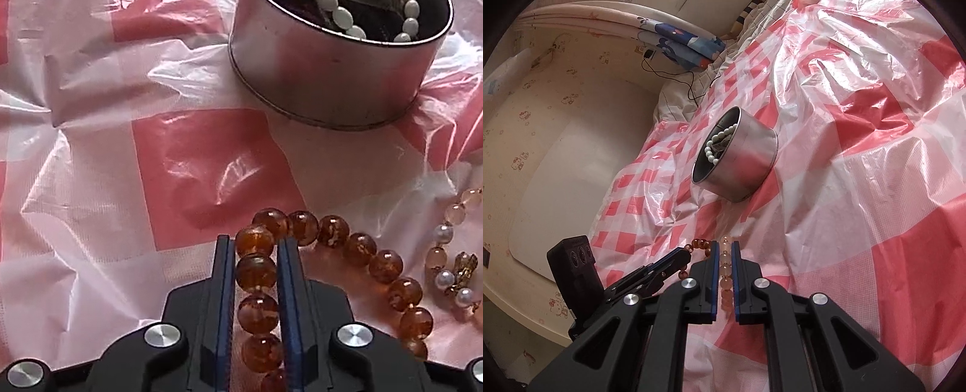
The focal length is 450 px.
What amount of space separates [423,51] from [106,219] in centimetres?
13.4

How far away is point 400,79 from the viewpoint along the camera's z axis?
0.551 feet

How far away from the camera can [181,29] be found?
0.669 feet

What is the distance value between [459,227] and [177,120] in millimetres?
121

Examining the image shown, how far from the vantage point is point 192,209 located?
0.515ft

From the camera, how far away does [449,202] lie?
0.543ft

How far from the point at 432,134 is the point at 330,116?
48 mm

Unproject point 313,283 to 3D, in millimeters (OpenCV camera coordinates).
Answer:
(16, 20, 100)

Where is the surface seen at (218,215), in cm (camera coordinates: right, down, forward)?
(-0.8, 0.7, 15.6)

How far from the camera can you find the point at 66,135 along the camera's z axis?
172 mm

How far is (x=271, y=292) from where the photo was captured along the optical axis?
0.124 meters

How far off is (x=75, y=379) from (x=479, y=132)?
186mm

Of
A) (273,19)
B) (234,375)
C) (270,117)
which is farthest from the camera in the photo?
(270,117)

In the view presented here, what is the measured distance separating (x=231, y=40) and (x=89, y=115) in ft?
0.247

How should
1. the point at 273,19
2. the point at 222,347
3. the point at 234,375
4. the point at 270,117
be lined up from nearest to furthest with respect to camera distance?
the point at 222,347
the point at 234,375
the point at 273,19
the point at 270,117

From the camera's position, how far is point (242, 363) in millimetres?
122

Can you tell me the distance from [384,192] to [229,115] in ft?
0.229

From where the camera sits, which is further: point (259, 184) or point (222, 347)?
point (259, 184)

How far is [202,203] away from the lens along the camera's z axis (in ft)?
0.520

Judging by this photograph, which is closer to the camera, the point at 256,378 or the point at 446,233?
the point at 256,378

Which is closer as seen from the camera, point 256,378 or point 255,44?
point 256,378

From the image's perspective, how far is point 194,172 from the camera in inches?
6.48

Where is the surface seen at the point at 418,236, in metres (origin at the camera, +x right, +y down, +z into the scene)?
(0.066, 0.016, 0.157)
